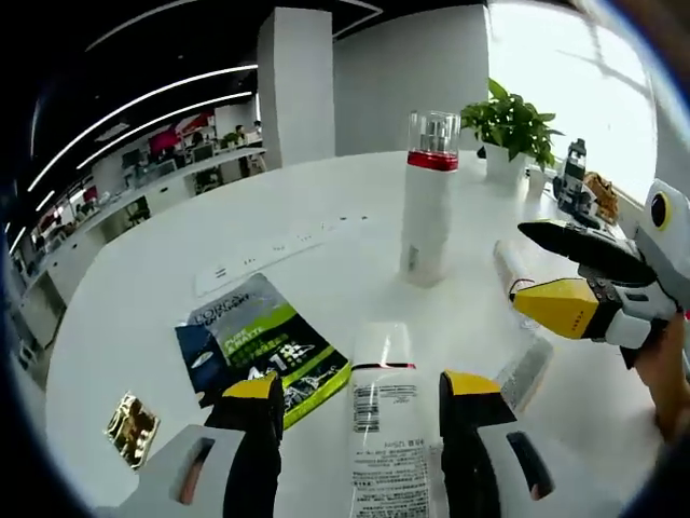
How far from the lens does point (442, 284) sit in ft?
0.754

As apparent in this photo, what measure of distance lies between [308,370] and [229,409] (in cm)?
9.0

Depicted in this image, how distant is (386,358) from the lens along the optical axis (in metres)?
0.131

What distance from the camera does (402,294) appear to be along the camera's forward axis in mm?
220

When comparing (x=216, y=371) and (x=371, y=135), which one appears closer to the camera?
(x=216, y=371)

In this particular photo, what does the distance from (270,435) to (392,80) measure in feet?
10.392

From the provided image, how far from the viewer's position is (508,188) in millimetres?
585

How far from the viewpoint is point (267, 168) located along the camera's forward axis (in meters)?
2.478

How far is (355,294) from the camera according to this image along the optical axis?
222 millimetres

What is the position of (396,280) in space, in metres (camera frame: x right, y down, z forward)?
(0.043, 0.008, 0.237)

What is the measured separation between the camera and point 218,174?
3.082m

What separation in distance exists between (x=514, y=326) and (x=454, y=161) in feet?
0.538

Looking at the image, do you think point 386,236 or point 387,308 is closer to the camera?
point 387,308

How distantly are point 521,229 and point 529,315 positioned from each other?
13.2 centimetres

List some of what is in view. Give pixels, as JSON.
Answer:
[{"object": "white round table", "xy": [151, 291]}]

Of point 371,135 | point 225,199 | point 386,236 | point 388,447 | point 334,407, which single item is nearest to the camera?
point 388,447

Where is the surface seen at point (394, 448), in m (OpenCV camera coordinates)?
(0.020, 0.092, 0.092)

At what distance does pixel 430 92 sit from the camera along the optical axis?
1.809 meters
